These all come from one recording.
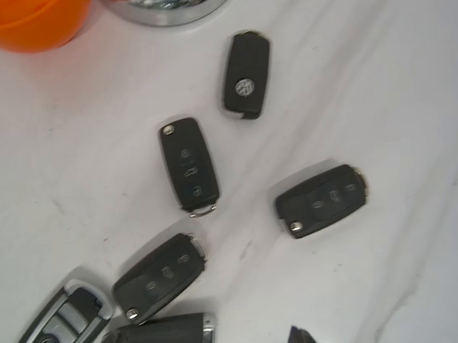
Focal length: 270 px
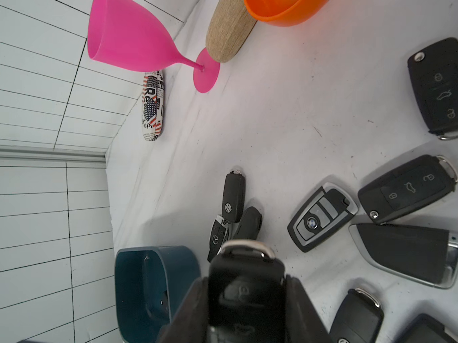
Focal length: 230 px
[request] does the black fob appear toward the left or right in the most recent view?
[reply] Right
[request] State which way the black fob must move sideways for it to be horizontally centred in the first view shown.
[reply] Right
